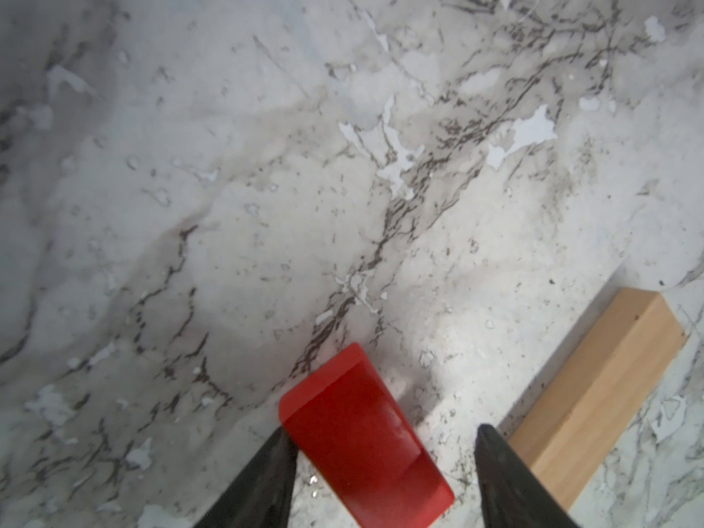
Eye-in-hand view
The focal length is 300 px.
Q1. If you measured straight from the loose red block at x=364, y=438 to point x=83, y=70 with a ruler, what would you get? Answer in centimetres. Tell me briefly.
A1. roughly 11.8 centimetres

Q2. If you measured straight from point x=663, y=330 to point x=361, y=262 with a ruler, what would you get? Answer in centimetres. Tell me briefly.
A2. roughly 12.9 centimetres

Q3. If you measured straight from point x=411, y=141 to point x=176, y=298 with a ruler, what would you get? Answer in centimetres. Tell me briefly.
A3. roughly 8.7 centimetres

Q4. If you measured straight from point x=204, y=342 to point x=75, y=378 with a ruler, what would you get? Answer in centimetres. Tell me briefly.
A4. roughly 3.3 centimetres

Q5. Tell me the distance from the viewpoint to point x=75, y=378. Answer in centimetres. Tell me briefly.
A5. 8.9 centimetres from the camera.

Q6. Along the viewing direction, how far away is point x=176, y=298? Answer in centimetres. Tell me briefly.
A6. Somewhere near 9.2 centimetres.

